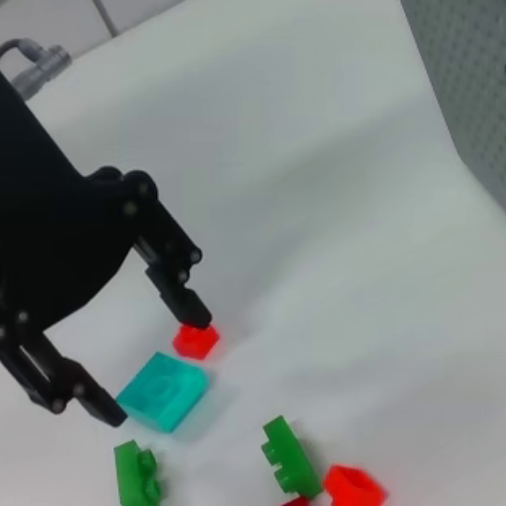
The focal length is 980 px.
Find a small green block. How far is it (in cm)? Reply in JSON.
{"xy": [284, 453], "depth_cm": 37.4}
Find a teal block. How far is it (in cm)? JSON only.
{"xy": [166, 390], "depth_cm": 43.2}
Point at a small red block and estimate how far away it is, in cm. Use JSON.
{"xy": [355, 495], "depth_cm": 34.7}
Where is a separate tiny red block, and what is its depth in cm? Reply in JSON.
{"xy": [193, 344], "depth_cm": 44.9}
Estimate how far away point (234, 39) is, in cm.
71.3
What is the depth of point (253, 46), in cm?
69.1
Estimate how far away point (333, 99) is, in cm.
58.9
